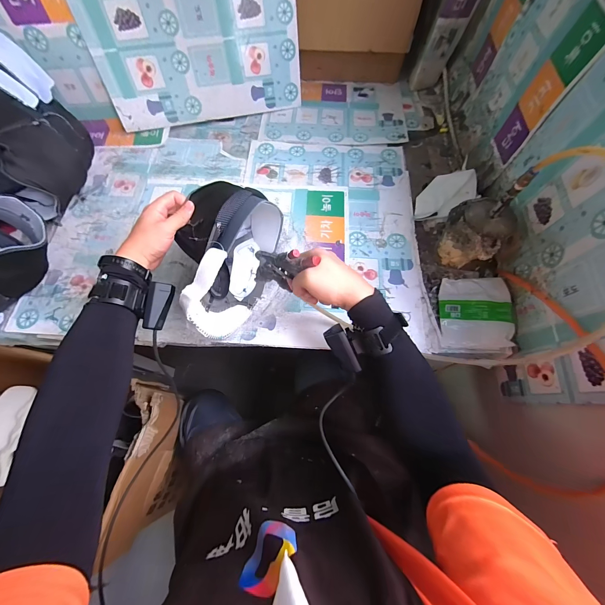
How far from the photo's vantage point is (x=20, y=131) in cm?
51.1

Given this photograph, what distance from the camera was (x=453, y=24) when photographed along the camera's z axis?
26.55 inches

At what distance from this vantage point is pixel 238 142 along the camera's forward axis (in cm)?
71.3

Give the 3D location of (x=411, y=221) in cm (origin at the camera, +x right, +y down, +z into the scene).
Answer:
(24.2, -18.0, 60.5)

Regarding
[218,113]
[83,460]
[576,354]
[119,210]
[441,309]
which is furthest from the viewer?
[218,113]

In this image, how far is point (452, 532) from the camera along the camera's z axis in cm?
24.6

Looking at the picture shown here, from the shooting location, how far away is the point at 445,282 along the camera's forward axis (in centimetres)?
52.3

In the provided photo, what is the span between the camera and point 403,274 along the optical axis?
0.55m

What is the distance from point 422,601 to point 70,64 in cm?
106.9

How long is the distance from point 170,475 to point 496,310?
3.099 ft

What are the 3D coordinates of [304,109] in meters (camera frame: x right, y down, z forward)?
(0.004, -0.542, 0.763)

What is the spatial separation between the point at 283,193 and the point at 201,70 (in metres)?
0.37

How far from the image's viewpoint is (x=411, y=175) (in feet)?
2.17

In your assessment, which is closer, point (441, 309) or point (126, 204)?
point (441, 309)

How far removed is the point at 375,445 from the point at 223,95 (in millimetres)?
944

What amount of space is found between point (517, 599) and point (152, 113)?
3.285 feet

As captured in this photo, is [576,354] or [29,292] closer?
[576,354]

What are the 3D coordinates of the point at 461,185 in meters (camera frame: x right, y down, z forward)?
(0.344, -0.253, 0.587)

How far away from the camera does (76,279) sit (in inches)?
21.83

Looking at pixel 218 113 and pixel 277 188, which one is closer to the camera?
pixel 277 188

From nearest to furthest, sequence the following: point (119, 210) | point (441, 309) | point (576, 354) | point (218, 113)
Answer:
point (576, 354)
point (441, 309)
point (119, 210)
point (218, 113)

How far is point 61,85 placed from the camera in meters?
0.64

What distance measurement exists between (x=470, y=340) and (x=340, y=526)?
0.38 m
